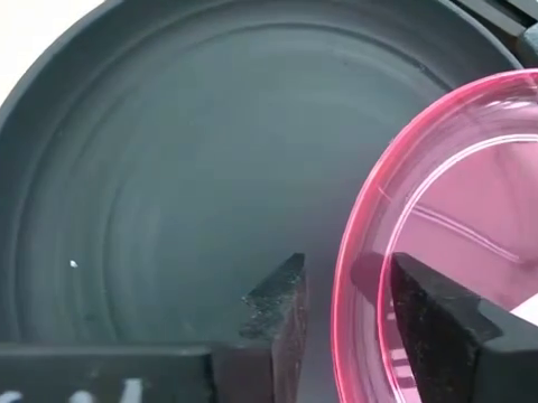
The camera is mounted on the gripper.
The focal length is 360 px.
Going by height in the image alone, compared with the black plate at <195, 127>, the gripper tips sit lower.
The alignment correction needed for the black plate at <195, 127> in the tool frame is 0.05 m to the left and 0.04 m up.
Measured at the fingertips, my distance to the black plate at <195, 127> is 0.07 m.
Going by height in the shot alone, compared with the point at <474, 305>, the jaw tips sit higher.
